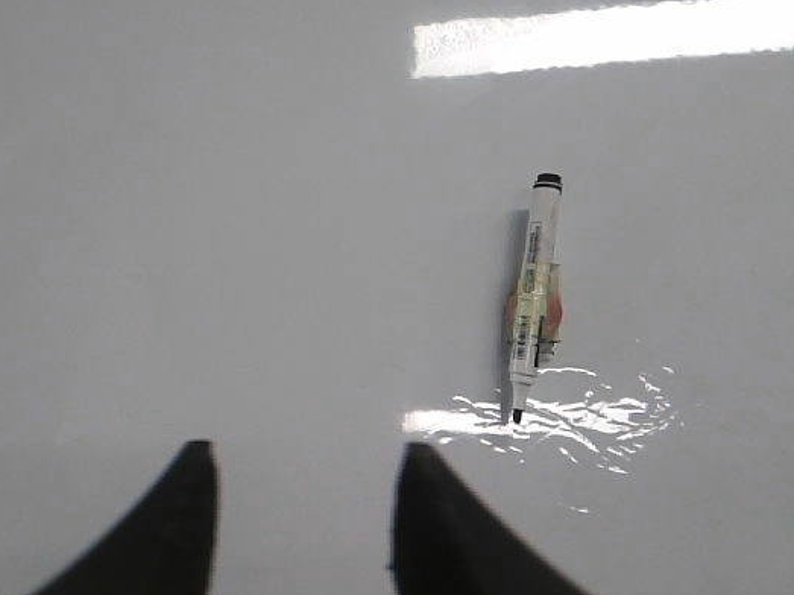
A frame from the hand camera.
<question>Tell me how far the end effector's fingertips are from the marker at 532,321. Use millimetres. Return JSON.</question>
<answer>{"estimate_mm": 307}</answer>
